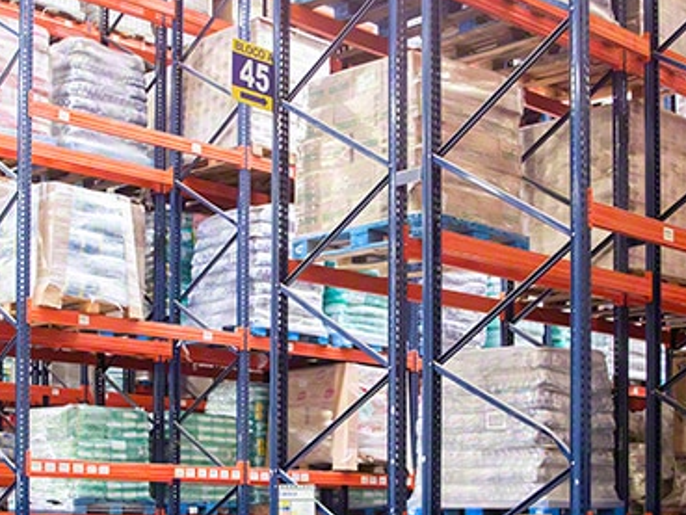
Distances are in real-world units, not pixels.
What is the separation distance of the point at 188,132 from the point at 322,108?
484 cm

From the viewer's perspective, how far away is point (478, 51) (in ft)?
31.0

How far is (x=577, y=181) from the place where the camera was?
7041 mm

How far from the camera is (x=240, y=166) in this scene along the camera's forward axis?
11.9m

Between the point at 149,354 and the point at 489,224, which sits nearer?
the point at 489,224

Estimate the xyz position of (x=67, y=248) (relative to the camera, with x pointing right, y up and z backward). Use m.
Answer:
(-1.92, 0.07, -10.58)

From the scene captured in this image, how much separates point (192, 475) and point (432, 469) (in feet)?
14.8

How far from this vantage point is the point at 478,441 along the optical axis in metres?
8.12

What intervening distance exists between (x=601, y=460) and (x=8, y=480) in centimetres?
466

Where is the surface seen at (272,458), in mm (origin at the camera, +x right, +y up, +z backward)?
(-367, -1035, -7921)

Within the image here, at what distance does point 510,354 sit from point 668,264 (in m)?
1.94

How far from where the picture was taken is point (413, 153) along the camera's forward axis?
7409mm

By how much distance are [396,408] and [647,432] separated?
8.47 feet

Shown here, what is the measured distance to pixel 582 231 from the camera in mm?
7014

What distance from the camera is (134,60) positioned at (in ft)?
39.4

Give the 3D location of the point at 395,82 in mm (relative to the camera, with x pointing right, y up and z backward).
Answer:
(251, 847, -7393)

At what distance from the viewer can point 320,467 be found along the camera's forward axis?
1227 centimetres

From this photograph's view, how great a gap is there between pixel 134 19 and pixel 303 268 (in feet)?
23.6

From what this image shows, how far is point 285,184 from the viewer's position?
8.35m

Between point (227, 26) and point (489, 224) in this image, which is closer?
point (489, 224)
